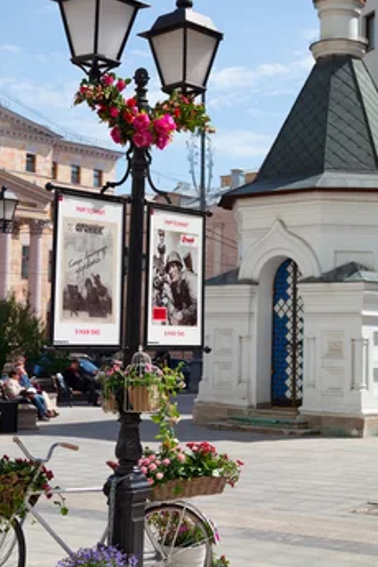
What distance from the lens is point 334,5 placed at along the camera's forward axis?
23430mm

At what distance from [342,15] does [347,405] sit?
29.4ft

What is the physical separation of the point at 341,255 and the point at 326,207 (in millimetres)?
988

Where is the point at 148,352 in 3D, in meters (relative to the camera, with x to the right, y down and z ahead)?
(-0.30, 0.51, 8.02)

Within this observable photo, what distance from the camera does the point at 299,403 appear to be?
71.9 feet

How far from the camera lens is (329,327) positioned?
2040 cm

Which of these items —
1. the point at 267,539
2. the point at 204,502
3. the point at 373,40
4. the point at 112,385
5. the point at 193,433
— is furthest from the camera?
the point at 373,40

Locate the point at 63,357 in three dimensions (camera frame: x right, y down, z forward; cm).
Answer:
(-400, 235, 3427)

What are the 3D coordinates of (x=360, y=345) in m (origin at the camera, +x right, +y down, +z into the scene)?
(3.22, 1.17, 20.06)

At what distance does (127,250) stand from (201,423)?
1501cm

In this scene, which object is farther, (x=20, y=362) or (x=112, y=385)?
(x=20, y=362)

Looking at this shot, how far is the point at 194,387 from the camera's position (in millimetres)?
42038

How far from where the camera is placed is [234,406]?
71.7 feet

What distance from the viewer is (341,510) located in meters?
11.7

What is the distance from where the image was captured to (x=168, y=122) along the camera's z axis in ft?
24.9

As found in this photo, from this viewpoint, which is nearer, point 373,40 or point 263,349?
point 263,349

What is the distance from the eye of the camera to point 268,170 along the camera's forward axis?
22667mm

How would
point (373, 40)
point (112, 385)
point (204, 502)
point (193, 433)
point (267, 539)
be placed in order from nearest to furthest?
point (112, 385), point (267, 539), point (204, 502), point (193, 433), point (373, 40)

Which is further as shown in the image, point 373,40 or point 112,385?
point 373,40

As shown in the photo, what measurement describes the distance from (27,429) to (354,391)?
266 inches

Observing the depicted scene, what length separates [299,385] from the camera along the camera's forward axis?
22.0 m

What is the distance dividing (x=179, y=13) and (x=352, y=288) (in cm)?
1285

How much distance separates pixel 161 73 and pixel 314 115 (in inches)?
594
